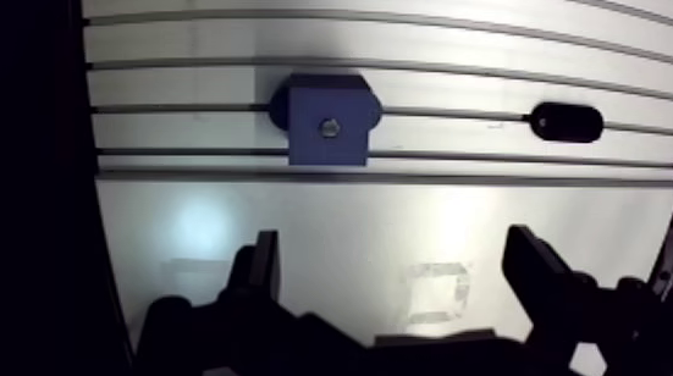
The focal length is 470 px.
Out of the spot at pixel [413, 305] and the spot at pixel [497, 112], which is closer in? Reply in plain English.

The spot at pixel [497, 112] is the nearer one.

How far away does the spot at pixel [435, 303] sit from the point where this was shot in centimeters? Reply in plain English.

Around 60.2 cm.

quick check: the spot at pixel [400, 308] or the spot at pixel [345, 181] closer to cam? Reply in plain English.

That would be the spot at pixel [345, 181].

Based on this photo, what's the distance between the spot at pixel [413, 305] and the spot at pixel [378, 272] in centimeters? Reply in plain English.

Approximately 7.7 cm.

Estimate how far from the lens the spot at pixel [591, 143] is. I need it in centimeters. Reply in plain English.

Maybe 52.5 cm.

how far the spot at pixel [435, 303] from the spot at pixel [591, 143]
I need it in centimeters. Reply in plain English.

It comes to 29.2 cm.

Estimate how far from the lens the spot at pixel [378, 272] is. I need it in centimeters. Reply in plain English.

Approximately 57.2 cm.

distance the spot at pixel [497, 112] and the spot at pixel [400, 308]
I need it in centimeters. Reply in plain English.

roughly 27.8 cm

